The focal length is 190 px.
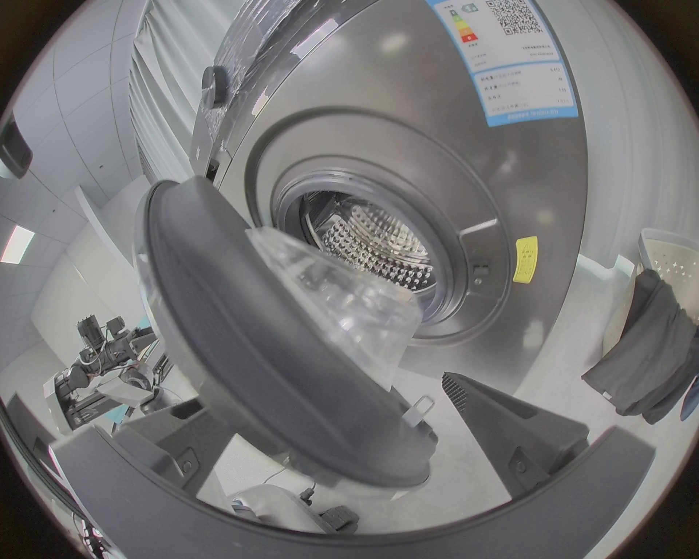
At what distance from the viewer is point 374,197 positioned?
0.19 metres

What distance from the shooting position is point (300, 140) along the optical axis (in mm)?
175

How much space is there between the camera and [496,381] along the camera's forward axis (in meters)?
0.33

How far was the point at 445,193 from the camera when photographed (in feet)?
0.48

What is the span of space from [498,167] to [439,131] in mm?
50

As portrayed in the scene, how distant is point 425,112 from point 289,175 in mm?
185

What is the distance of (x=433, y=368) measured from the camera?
1.460 feet

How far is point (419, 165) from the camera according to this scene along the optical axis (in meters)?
0.14

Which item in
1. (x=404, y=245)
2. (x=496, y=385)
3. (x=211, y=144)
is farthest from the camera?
(x=404, y=245)

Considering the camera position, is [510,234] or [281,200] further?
[281,200]

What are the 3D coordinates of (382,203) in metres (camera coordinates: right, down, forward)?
(0.034, -0.078, 0.189)

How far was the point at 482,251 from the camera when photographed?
0.16 metres

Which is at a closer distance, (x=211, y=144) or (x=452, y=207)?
(x=452, y=207)

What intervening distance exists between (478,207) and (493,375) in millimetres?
378

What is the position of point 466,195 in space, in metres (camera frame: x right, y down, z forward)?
(0.098, -0.070, 0.136)

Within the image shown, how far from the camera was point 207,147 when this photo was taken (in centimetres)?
23.2

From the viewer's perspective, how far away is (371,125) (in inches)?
5.14

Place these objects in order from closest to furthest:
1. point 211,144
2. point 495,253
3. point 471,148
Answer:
point 471,148, point 495,253, point 211,144

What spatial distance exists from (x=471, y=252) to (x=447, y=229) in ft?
0.12

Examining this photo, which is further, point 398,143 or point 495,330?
point 495,330

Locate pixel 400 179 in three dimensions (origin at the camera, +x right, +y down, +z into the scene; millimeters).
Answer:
(47, -93, 162)

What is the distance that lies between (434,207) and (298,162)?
0.17 meters

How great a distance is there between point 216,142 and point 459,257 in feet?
1.24
